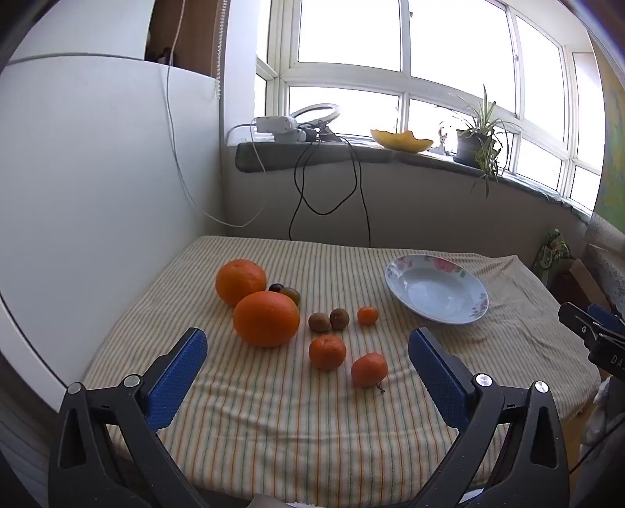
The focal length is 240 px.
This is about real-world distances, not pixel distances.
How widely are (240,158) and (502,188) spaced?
803 millimetres

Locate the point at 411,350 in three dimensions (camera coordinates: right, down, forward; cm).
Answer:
(4.8, 4.2, 9.8)

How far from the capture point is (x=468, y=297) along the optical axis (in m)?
0.322

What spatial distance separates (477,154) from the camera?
48.0 cm

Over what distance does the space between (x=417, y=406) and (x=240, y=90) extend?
34.13 inches

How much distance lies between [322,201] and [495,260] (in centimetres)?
47.8

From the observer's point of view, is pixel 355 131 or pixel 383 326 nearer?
pixel 383 326

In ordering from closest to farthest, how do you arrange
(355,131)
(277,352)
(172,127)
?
(277,352), (172,127), (355,131)

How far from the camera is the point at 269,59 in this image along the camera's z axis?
0.959m

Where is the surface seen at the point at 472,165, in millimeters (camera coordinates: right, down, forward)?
(504, -287, 570)

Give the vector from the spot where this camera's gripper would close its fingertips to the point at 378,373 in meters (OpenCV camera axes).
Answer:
(0.068, 0.075, 0.075)

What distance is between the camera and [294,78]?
1.048 metres

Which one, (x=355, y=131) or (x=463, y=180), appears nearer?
(x=463, y=180)

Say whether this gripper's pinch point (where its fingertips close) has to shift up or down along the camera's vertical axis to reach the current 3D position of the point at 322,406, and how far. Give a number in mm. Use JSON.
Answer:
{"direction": "down", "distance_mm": 108}

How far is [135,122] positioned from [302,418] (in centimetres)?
45.9

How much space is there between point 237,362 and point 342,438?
14.0cm

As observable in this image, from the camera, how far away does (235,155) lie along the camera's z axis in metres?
0.591

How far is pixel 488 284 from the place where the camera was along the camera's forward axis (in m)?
0.379

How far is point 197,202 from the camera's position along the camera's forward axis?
1.679 ft

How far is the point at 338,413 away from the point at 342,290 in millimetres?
202

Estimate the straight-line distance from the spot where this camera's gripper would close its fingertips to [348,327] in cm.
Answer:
18.7

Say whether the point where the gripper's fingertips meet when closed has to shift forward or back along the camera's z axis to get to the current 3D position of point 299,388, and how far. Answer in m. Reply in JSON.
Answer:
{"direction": "forward", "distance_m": 0.088}

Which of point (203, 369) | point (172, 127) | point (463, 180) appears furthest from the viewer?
point (463, 180)

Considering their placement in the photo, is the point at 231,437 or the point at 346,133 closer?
the point at 231,437

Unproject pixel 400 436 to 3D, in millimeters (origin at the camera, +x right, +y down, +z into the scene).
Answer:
(86, 165, 166)

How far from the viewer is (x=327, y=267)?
1.384 feet

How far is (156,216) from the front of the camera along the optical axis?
14.51 inches
